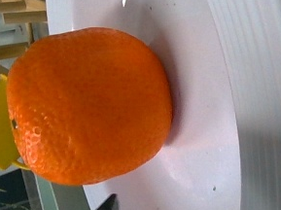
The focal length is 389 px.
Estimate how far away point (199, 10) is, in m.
0.135
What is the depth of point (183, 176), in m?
0.180
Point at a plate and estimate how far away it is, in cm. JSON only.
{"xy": [255, 74], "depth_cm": 7.6}
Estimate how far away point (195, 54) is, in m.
0.144
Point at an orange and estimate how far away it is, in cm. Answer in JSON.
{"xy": [90, 106], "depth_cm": 14.1}
